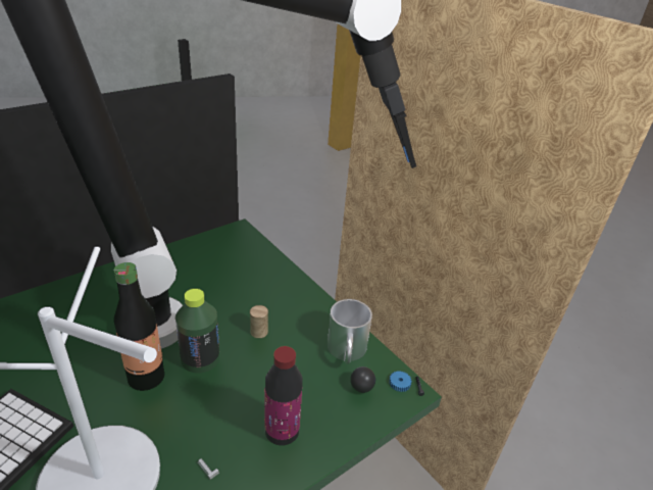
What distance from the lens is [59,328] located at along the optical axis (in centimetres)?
52.5

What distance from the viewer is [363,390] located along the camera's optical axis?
0.86m

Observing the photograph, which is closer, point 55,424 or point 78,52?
point 78,52

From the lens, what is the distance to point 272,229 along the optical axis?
2.63m

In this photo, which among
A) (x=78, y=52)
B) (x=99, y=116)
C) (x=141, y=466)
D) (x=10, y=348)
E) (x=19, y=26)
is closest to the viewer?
(x=19, y=26)

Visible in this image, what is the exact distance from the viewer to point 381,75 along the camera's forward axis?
89.7cm

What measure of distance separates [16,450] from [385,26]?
83.7 cm

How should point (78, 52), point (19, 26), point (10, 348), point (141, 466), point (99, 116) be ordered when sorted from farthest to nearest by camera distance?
point (10, 348) > point (141, 466) > point (99, 116) > point (78, 52) > point (19, 26)

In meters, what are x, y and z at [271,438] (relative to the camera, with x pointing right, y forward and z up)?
(-0.082, 0.791, -0.292)

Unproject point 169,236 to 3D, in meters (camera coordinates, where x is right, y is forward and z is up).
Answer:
(-0.371, 1.242, 0.021)

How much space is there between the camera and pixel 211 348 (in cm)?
87.7

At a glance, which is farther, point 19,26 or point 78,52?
point 78,52

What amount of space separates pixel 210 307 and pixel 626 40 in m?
0.77

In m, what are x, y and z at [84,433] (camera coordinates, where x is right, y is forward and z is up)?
(-0.304, 0.658, -0.236)

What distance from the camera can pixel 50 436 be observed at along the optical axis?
30.10 inches

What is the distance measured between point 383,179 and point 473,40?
430mm

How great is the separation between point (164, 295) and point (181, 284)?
16.9 centimetres

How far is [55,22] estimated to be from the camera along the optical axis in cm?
60.9

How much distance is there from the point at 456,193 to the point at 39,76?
83.5 centimetres

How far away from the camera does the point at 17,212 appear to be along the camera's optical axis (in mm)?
996

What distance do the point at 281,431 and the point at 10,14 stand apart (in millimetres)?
636

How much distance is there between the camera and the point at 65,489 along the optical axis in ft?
2.31
